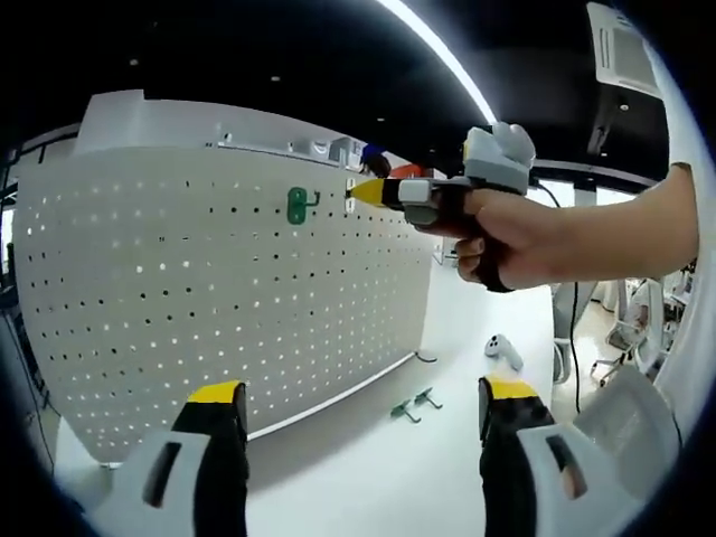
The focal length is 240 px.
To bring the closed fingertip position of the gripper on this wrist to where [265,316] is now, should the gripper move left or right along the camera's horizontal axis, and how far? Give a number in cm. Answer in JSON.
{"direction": "left", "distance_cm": 11.0}

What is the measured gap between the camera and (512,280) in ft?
0.582

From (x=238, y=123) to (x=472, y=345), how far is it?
3.002 m

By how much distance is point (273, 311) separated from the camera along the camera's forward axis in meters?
0.266

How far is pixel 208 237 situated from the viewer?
7.77 inches

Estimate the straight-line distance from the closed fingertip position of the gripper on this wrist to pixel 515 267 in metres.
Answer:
0.152

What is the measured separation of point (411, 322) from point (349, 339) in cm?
18.8

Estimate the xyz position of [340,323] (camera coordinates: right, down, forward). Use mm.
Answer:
(-31, 76, 351)

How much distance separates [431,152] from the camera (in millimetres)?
4060

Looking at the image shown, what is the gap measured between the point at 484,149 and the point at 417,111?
11.522ft

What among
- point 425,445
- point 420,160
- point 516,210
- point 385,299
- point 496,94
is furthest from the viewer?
point 420,160

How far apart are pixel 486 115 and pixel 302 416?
3.260 metres

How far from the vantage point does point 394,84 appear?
2.206m

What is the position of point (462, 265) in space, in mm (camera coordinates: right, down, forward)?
(100, -8, 220)

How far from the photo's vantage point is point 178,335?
18.4 cm

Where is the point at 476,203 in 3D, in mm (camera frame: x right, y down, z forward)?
(97, -60, 178)

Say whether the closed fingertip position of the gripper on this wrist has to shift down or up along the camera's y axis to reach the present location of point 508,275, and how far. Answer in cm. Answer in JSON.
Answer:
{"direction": "up", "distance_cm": 4.9}

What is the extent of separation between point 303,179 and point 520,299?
1.244 meters

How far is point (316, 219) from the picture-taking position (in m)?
0.288

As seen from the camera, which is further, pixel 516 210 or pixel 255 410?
pixel 255 410

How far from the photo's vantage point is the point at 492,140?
171 mm

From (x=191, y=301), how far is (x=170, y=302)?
0.079ft

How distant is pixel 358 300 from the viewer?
37.2 cm

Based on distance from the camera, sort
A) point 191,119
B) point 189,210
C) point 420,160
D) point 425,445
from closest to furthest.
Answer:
point 189,210, point 425,445, point 191,119, point 420,160

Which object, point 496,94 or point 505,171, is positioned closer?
point 505,171

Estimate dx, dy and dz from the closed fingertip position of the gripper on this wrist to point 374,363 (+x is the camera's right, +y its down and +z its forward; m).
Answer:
(0.027, 0.123, 0.312)

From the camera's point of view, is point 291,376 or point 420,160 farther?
point 420,160
